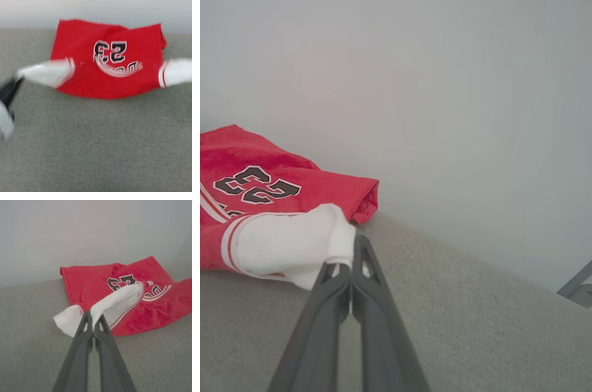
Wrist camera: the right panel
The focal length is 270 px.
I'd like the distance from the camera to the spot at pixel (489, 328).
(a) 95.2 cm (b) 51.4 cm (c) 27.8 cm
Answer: (c) 27.8 cm
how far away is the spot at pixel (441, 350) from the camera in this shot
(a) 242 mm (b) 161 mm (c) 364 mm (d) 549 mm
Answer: (a) 242 mm
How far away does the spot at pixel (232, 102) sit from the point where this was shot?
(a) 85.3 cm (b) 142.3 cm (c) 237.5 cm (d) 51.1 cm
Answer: (d) 51.1 cm
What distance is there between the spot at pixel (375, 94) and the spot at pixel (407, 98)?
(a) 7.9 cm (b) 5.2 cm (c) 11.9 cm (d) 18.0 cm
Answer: (b) 5.2 cm
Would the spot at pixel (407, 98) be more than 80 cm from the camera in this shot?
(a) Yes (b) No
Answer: (b) No
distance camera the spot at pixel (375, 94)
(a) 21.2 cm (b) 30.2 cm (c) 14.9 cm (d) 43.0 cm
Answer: (d) 43.0 cm
